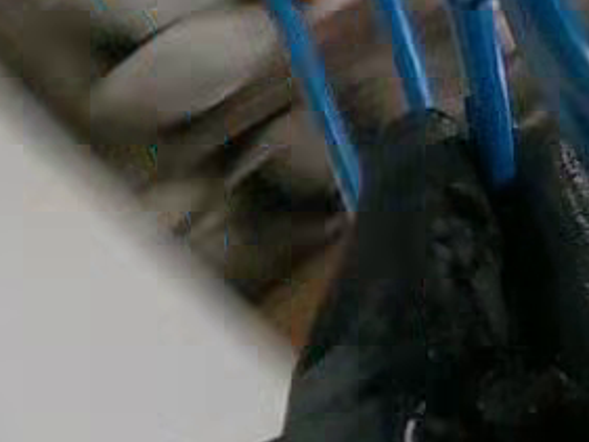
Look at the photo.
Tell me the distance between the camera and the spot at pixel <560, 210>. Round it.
7 centimetres
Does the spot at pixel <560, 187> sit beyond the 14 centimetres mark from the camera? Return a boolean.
false
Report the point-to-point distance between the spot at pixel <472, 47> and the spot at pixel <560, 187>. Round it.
2 centimetres
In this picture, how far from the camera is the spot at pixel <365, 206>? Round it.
7 centimetres
